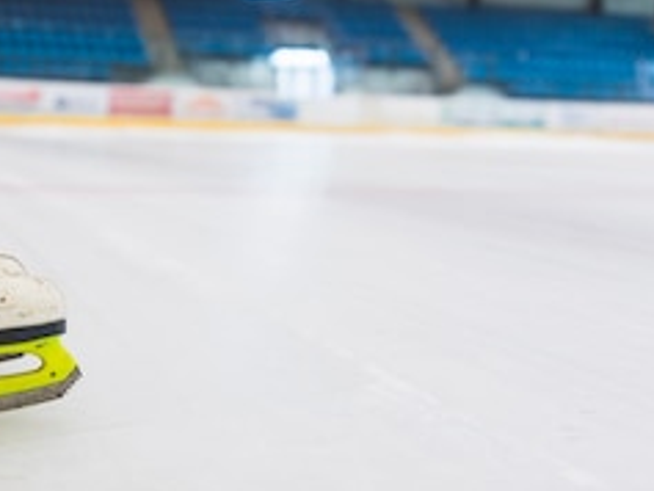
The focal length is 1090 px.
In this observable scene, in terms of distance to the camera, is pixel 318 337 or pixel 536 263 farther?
pixel 536 263

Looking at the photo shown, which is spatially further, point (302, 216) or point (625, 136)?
point (625, 136)

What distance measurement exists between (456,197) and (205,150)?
13.8 feet

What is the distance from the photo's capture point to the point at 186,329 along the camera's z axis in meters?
1.58

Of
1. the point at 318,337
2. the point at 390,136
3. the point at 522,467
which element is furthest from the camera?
the point at 390,136

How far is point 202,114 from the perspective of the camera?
15891 millimetres

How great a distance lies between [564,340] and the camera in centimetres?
160

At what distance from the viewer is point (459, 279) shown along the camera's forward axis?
2152 mm

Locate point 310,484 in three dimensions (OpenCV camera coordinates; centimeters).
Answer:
(-2, 20, 96)

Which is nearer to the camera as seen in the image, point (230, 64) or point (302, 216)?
point (302, 216)

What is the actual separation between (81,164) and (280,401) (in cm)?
476

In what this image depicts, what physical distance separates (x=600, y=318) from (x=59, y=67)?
1839 cm

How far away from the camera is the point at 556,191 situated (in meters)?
4.86

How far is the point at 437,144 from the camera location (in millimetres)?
11448

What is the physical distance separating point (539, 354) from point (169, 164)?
15.7 feet

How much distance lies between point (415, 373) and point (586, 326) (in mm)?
445

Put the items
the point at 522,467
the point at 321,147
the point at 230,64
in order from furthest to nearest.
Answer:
the point at 230,64
the point at 321,147
the point at 522,467

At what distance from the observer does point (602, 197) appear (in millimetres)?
4579

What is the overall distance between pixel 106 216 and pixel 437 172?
10.7 ft

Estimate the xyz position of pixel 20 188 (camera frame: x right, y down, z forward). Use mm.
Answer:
(-1124, -207, 3926)

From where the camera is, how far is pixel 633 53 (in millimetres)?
25387

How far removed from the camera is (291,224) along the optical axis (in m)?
3.03

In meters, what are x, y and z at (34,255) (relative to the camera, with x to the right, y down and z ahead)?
(-0.61, 0.02, 2.25)
